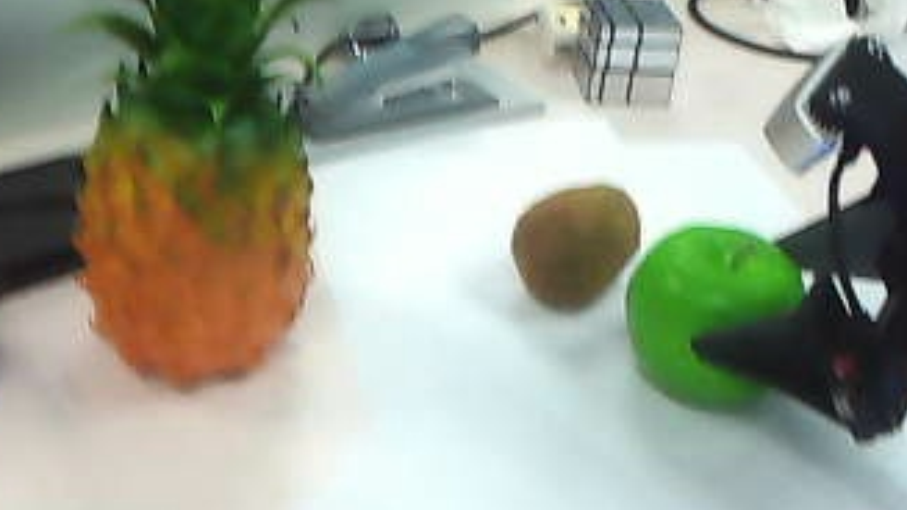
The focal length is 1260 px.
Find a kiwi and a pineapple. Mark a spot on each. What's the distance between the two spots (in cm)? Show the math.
Kiwi: pixel (572, 245), depth: about 60.0 cm
Pineapple: pixel (198, 178), depth: about 49.6 cm
Gap in the image plane: about 16.0 cm
Depth gap = 60.0 - 49.6 = 10.4 cm
Distance = sqrt(gap in the image plane^2 + depth gap^2) = sqrt(16.0^2 + 10.4^2) = 19.1 cm
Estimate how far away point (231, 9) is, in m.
0.484
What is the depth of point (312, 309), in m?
0.603
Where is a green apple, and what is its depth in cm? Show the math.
Pixel: (703, 281)
Edges: (668, 396), (741, 231)
Size in pixels = sqrt((741 - 668)^2 + (396 - 231)^2) = 180 px
Actual size: about 8.0 cm
Distance from the camera = focal length * actual size / size in pixels = 1260 * 8.0 / 180 = 56.0 cm
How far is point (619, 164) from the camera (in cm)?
76.4
